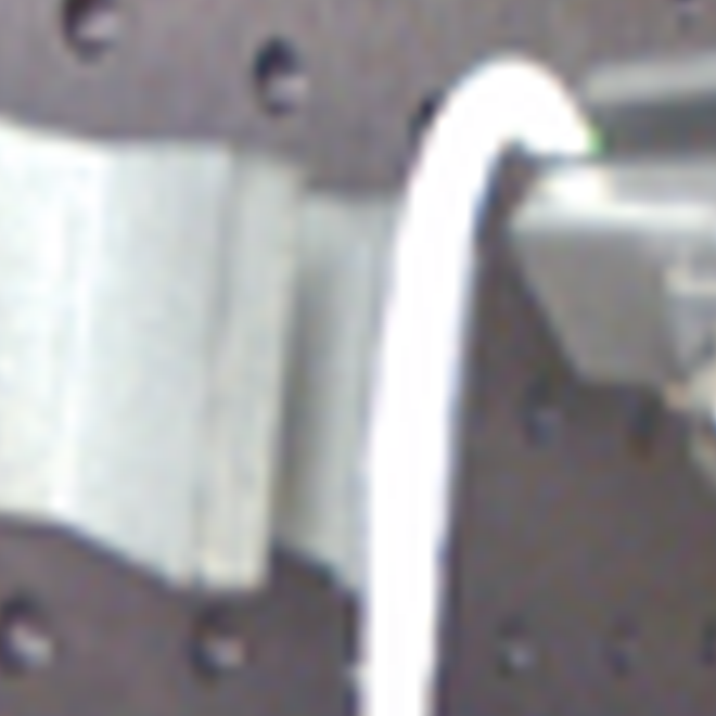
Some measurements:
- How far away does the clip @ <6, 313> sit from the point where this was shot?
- 0.126 metres.
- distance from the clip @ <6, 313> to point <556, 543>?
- 0.086 metres.
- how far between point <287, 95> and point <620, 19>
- 0.054 metres.
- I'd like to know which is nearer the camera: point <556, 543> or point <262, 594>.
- Point <262, 594>.
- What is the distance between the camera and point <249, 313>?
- 0.115 metres.
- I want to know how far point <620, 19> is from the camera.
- 0.186 metres.
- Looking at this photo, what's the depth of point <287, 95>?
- 0.159 metres.
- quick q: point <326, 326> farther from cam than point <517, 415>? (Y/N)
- N.
